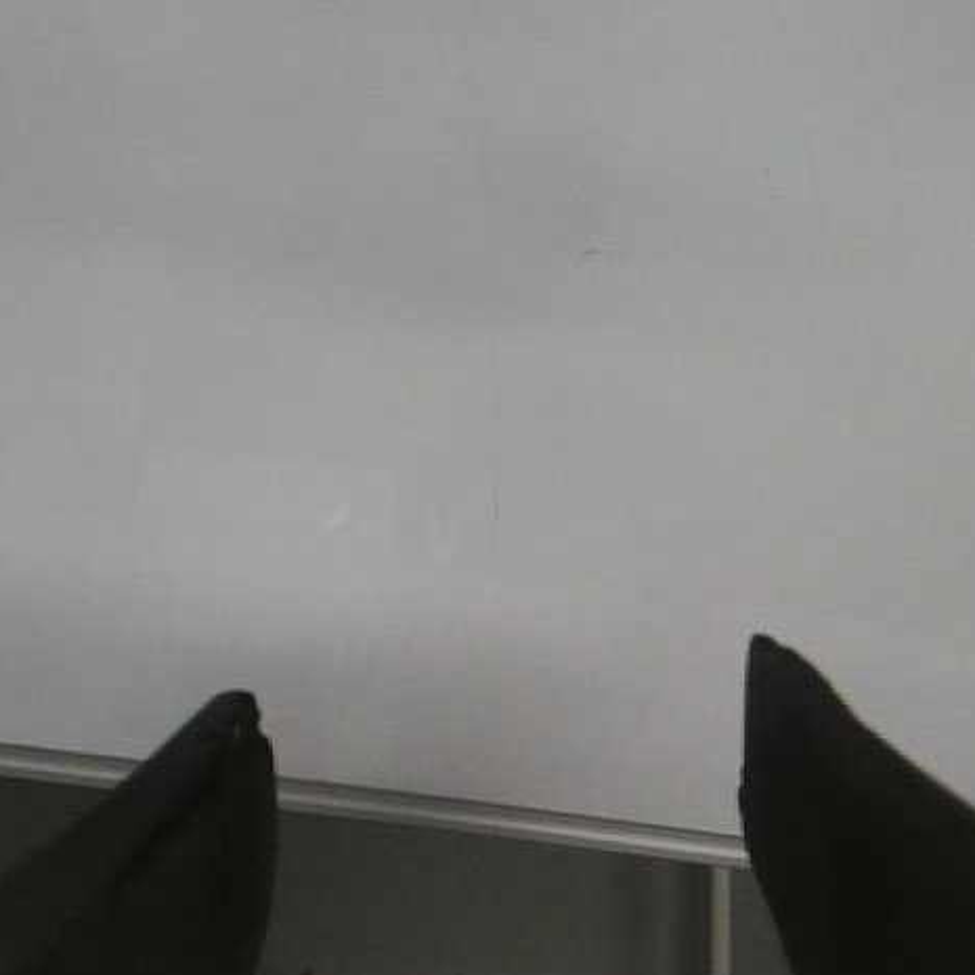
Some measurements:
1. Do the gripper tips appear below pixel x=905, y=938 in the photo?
No.
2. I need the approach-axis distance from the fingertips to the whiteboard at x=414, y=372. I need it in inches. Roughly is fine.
About 9 in along the axis.
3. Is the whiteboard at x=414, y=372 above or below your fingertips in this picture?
The whiteboard at x=414, y=372 appears above the fingertips in the picture.
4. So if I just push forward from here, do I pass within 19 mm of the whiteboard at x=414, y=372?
no
